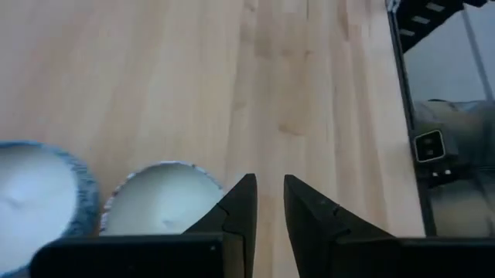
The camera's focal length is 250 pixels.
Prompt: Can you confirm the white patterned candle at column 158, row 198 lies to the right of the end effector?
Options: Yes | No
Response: No

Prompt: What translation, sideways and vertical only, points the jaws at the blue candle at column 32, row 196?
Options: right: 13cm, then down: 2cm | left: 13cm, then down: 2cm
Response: left: 13cm, then down: 2cm

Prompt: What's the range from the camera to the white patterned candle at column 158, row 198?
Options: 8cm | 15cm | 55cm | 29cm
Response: 15cm

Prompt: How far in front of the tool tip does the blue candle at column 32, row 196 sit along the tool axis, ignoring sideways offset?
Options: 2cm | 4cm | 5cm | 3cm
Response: 2cm

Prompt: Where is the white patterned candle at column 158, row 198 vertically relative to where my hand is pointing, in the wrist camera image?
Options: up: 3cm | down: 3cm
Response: down: 3cm

